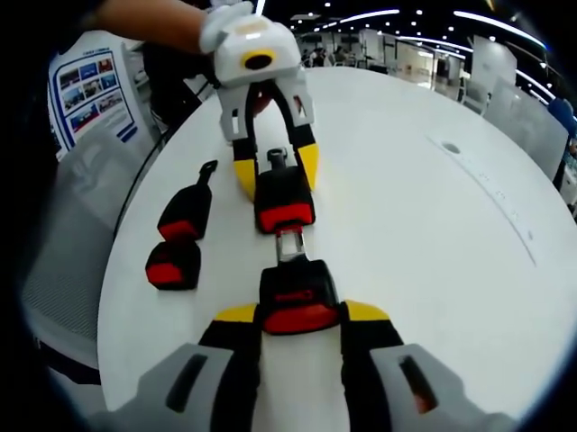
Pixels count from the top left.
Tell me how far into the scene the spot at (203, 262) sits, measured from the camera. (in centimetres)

16.3

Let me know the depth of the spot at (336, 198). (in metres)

0.192

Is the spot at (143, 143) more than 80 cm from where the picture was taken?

Yes

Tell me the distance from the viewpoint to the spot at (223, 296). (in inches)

5.5

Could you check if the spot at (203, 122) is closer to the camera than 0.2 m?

No

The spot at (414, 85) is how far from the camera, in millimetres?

681

